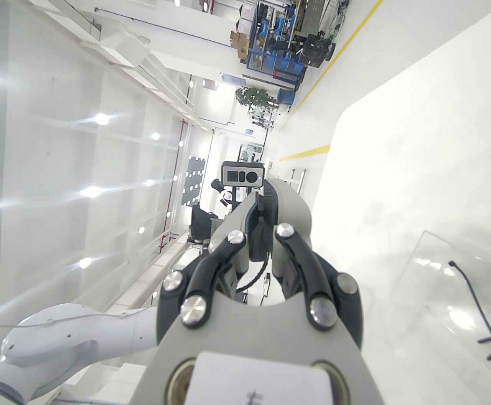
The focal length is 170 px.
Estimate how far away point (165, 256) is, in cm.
654.3
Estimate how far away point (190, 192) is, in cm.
705.9
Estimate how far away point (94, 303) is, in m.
4.662
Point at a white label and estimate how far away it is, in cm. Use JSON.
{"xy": [222, 379], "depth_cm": 4.3}
